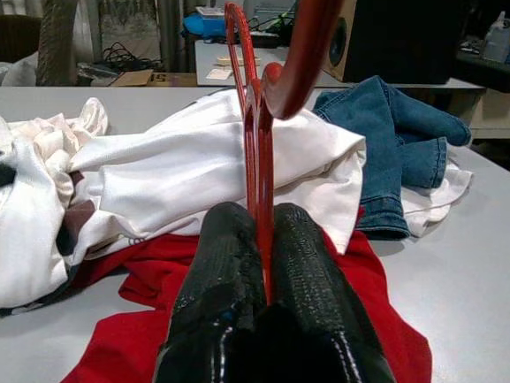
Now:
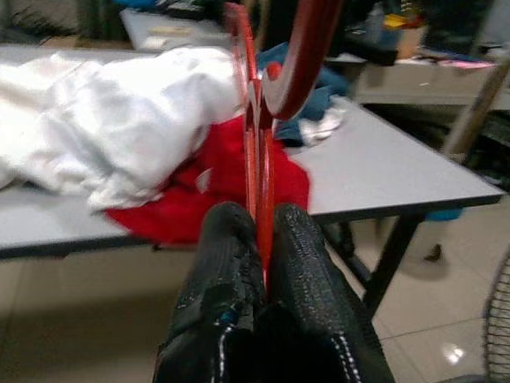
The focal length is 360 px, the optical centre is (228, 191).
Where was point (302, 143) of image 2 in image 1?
[407, 233]
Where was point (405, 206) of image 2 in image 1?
out of view
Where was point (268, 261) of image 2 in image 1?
on the gripper
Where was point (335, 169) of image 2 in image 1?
[468, 288]
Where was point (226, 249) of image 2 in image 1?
on the gripper
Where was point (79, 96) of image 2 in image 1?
[51, 179]
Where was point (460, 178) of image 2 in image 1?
out of view
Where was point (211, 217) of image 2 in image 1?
on the gripper
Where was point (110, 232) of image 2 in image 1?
out of view
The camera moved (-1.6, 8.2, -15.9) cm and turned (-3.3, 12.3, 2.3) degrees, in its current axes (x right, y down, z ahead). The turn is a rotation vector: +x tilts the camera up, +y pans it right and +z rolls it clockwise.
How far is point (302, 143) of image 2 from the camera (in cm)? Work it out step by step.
Same point in image 1: (407, 233)
Lens distortion: small
Without the rotation = (407, 233) rotated by (3.3, -12.3, -2.3) degrees = (319, 204)
Disparity in y = 204 − 143 = 61 px
Pixels from centre = 204 − 191 = 13 px
Depth = (focal length × move down − pixels from centre × move ahead) / disparity = (360 × 8.2 − 13 × (-15.9)) / 61 = (2952 − (-206.7)) / 61 = 3158.7 / 61 = 51.8 cm
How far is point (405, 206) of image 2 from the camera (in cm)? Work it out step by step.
Same point in image 1: out of view, so can't triangulate
Estimated depth ≈ 42.2 cm
